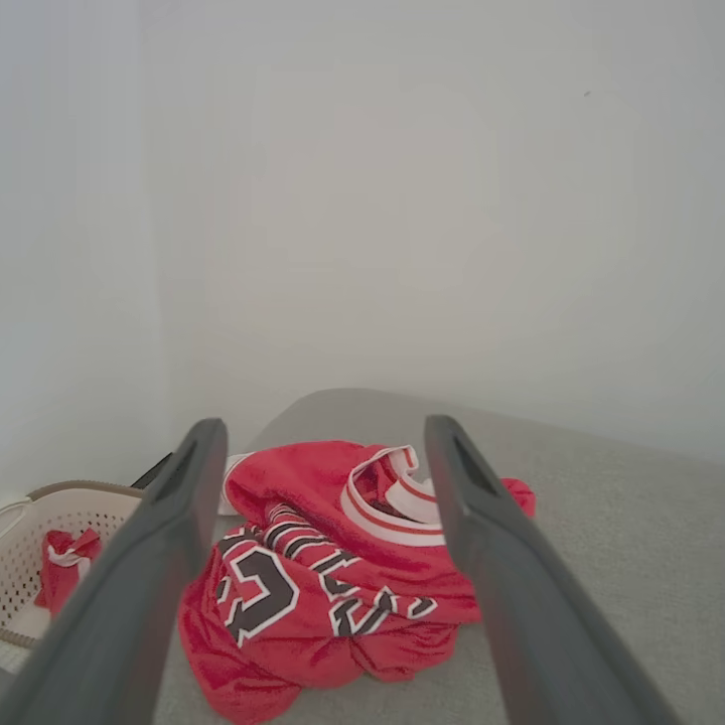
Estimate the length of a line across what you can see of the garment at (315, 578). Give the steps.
Actual span ~ 14.6 cm
Edges: (275, 447), (348, 682)
Span in the image = sqrt((348 - 275)**2 + (682 - 447)**2) = 246 px
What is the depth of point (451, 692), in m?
0.255
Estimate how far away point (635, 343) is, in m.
0.591
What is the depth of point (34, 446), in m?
0.632
